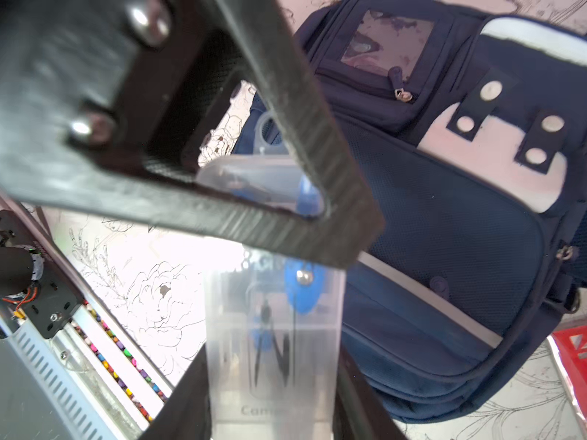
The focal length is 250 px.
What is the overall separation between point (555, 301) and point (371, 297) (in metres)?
0.17

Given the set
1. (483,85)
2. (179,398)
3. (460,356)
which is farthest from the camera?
(483,85)

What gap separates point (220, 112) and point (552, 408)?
0.42 m

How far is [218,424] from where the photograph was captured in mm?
73

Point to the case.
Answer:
(272, 362)

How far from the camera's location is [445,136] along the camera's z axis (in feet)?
0.78

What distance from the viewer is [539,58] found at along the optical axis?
0.852ft

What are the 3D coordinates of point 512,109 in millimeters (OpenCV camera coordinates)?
(199, -95, 246)

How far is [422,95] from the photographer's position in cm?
25.6

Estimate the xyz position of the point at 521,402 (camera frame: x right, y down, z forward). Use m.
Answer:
(0.240, 0.180, 0.293)

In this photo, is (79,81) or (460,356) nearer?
(79,81)

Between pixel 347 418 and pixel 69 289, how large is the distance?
41.7 cm

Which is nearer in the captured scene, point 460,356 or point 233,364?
point 233,364

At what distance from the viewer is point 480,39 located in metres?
0.27

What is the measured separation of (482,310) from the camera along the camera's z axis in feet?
0.67

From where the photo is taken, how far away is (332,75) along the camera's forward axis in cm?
27.8

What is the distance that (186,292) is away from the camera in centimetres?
32.2

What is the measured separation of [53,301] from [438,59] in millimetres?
554
